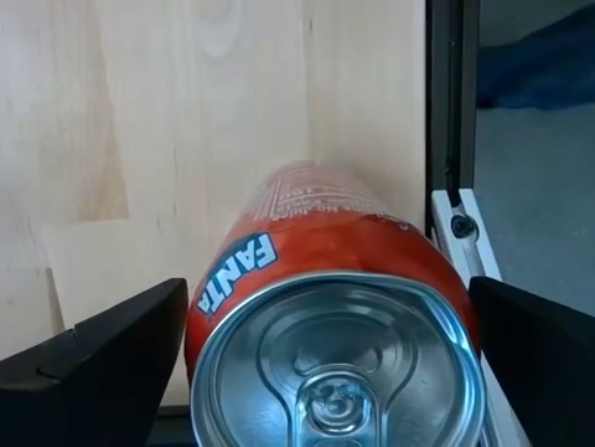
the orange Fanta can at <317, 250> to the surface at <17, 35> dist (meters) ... 0.18
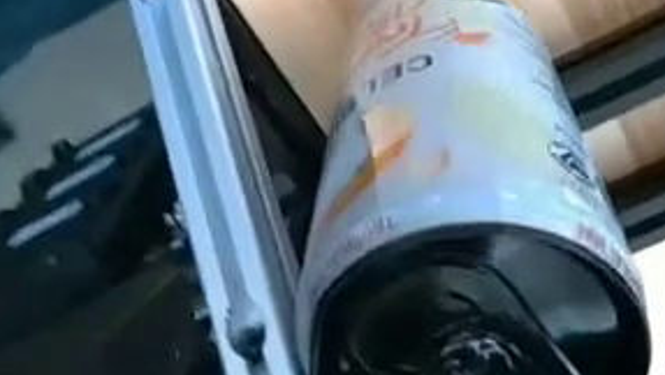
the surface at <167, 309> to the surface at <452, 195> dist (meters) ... 0.04
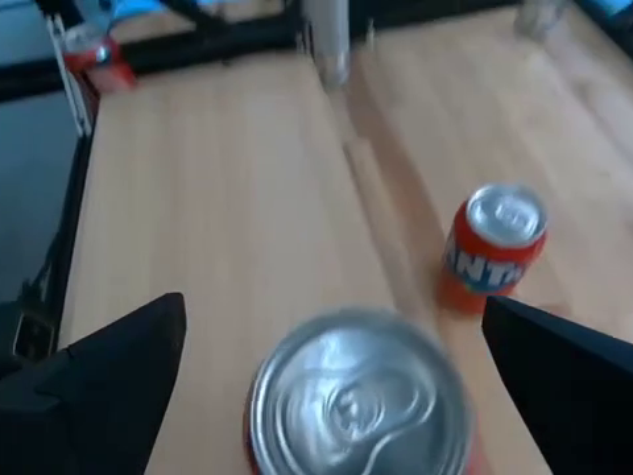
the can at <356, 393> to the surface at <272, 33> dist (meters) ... 0.64
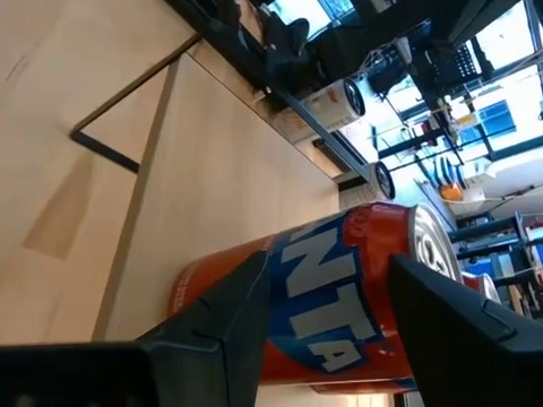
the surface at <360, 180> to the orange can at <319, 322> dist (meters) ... 0.26
